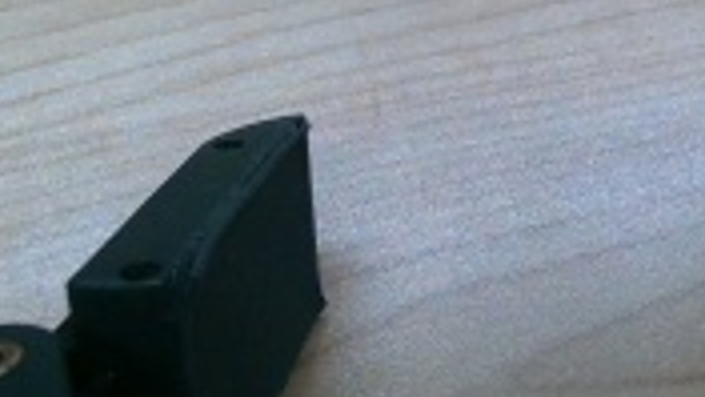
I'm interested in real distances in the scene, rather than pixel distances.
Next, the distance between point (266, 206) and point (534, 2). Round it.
6 centimeters

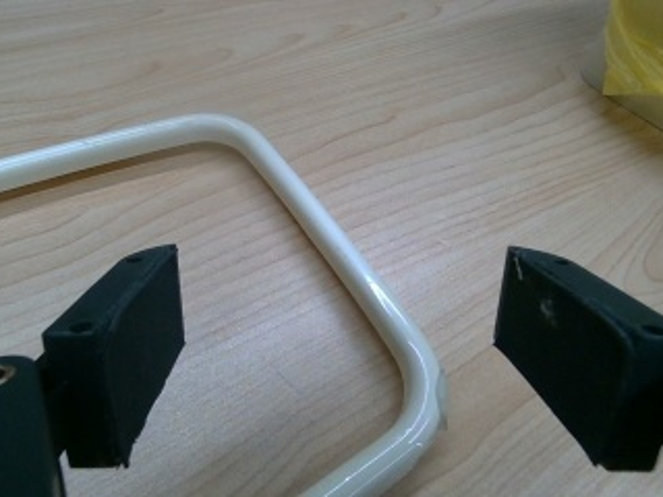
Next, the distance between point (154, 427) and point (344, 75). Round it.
21 centimeters

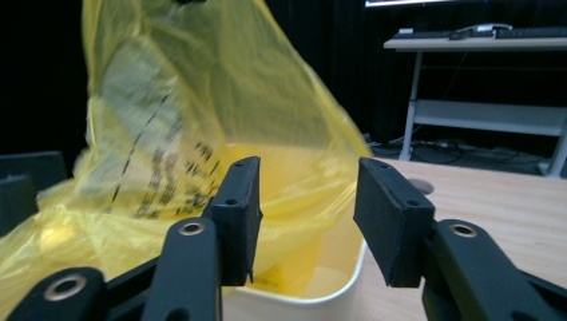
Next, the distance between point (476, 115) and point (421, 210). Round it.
189 centimeters

